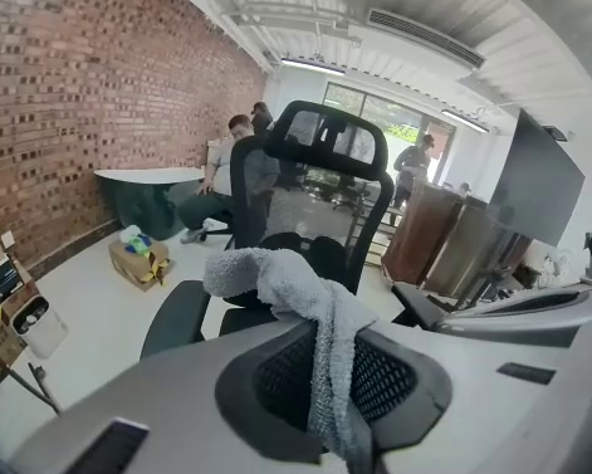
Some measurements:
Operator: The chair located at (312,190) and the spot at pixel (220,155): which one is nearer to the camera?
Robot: the chair located at (312,190)
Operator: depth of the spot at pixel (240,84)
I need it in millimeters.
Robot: 2590 mm
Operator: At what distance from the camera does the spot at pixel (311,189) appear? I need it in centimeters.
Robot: 47.9 cm
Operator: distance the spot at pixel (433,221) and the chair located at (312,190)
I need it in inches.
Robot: 47.7 in
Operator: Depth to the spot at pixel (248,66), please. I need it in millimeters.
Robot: 2479 mm
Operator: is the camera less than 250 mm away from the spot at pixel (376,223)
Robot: no
